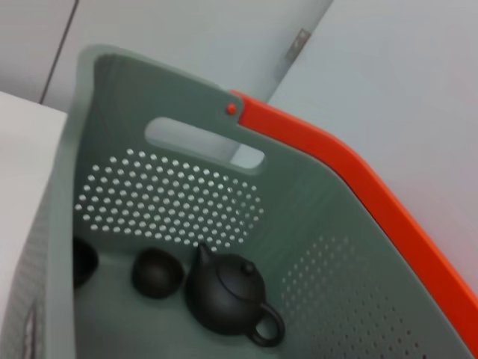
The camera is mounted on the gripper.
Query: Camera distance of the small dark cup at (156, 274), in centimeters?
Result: 42
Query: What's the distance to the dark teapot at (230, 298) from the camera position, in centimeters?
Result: 41
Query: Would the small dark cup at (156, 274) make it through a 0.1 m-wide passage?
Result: Yes
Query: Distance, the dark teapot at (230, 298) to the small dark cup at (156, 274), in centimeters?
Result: 7
